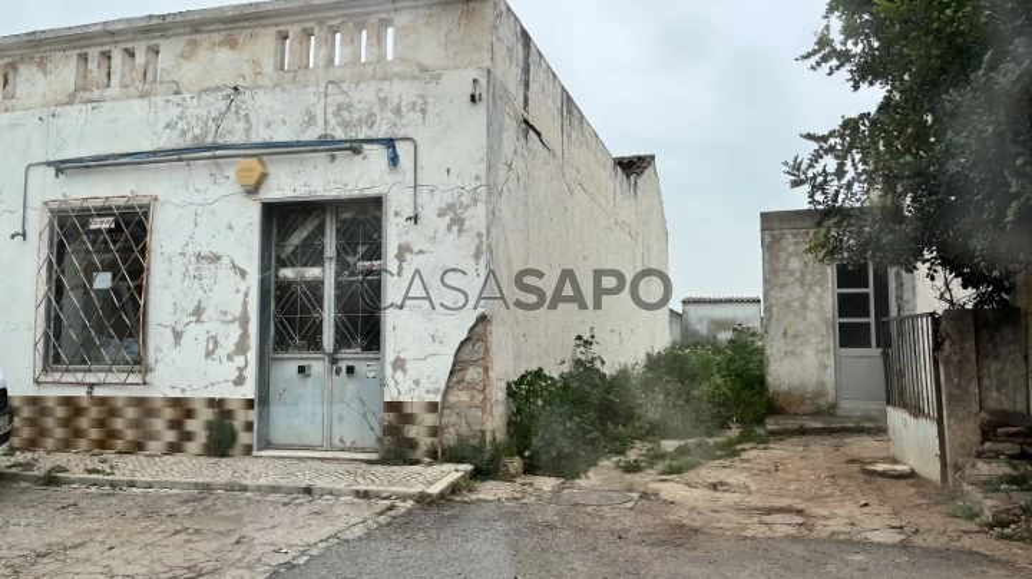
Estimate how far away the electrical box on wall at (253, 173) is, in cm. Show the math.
Endpoints: (252, 157), (252, 193)
True size ~ 34.4 cm
Size in pixels = 193 - 157 = 36 px
Focal length ~ 770 px
Distance from the camera = focal length * true size / size in pixels = 770 * 34.4 / 36 = 735.8 cm
